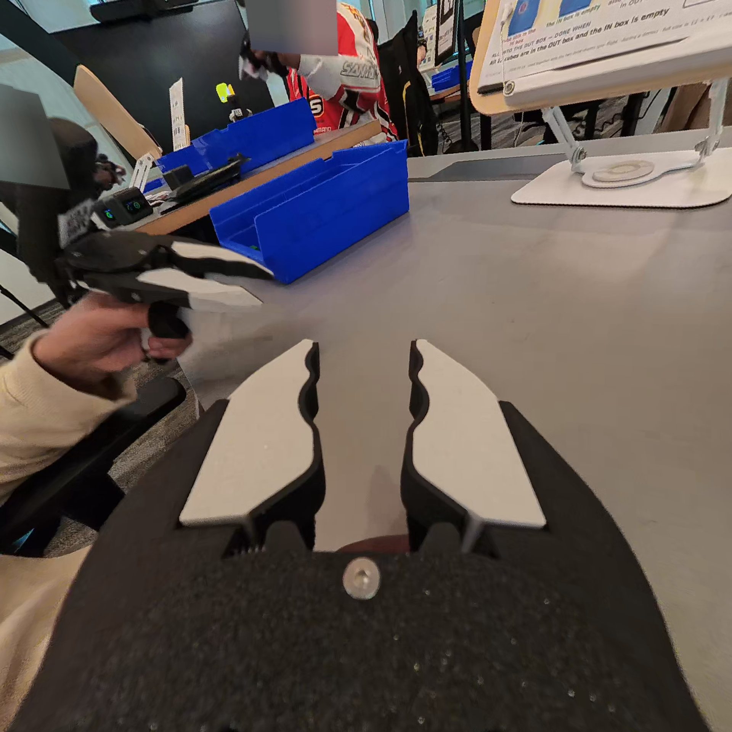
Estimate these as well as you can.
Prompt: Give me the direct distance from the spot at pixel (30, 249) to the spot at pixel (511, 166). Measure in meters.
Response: 0.679 m.

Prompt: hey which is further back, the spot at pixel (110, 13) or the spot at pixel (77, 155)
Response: The spot at pixel (110, 13).

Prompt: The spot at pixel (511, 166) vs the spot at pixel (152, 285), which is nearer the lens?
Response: The spot at pixel (152, 285).

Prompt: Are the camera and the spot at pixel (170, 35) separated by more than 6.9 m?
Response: No.

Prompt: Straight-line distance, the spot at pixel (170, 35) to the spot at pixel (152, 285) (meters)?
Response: 4.206 m.

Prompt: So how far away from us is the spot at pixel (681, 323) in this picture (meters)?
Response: 0.219 m.

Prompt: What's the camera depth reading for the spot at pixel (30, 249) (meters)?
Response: 0.230 m.

